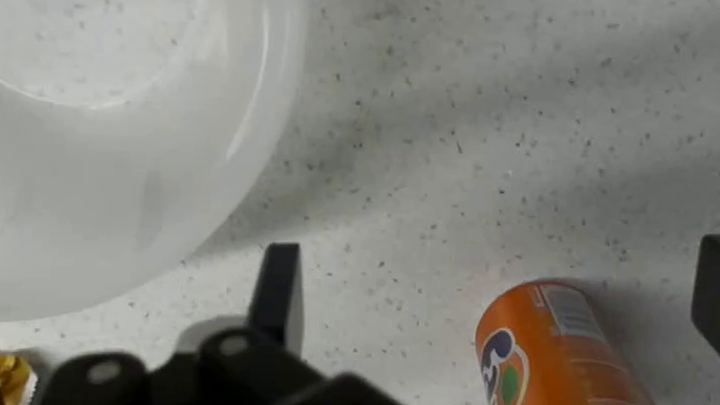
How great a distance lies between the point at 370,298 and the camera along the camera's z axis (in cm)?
32.4

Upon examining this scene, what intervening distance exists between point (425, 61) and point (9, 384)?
0.230m

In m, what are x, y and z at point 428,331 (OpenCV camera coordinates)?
(0.031, 0.058, 0.330)

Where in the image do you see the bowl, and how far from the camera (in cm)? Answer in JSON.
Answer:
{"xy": [14, 254], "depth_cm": 25.9}

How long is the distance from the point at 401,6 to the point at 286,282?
0.561 ft

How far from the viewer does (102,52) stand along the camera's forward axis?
0.939 feet

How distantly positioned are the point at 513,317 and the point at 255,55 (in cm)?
14.6

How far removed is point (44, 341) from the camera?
334 mm

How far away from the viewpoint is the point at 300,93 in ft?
0.960

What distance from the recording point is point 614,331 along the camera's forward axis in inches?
12.95

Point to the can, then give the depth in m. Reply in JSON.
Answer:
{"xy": [551, 354], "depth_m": 0.268}

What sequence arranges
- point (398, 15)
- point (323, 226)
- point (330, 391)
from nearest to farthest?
point (330, 391) < point (398, 15) < point (323, 226)

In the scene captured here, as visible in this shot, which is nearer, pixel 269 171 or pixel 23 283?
pixel 23 283

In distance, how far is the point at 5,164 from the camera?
0.282m

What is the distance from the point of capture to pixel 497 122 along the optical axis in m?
0.296

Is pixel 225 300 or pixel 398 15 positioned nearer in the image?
pixel 398 15

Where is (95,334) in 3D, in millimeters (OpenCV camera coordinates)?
(-119, 59, 331)

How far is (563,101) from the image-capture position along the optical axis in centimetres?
29.3

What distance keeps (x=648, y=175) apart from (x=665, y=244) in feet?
0.107
